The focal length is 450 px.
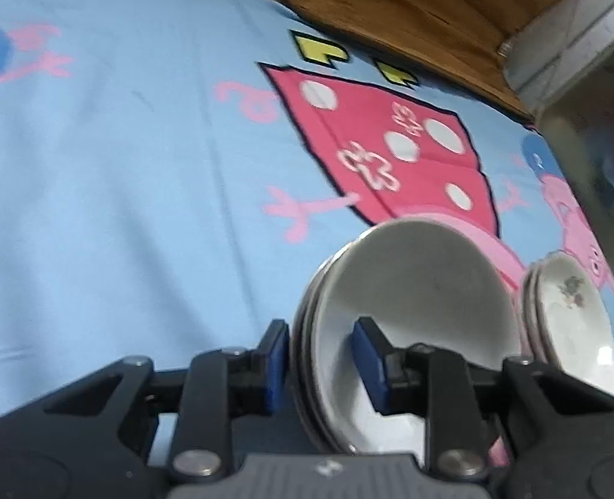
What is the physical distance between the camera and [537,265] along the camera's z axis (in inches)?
10.50

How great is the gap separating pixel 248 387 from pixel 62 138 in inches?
5.69

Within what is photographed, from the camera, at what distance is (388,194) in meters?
0.271

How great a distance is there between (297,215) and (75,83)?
13.3 cm

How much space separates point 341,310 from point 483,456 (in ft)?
0.311

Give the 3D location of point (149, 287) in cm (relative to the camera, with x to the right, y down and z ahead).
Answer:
(-6.1, 1.5, 16.5)

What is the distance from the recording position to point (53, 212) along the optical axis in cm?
15.6

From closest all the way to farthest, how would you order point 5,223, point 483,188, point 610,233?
1. point 5,223
2. point 483,188
3. point 610,233

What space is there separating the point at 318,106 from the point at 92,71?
145mm

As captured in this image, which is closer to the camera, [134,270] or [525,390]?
[525,390]

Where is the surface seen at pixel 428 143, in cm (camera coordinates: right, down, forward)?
(9.5, -8.3, 33.5)

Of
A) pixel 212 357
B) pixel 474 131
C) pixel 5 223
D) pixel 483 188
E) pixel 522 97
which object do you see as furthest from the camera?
pixel 522 97

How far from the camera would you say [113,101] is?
19.8cm

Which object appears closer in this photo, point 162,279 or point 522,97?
point 162,279

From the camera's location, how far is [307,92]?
283mm

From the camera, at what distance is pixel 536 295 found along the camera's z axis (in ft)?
0.812

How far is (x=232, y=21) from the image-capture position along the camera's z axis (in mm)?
291

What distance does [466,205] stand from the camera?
31.6 centimetres

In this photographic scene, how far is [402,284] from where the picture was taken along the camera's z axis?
168 mm

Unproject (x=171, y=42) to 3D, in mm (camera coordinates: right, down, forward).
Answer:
(-85, -125, 244)

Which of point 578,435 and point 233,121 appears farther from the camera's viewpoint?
point 233,121

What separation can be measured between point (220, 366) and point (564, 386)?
0.075 metres

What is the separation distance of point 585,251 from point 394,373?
0.412 metres
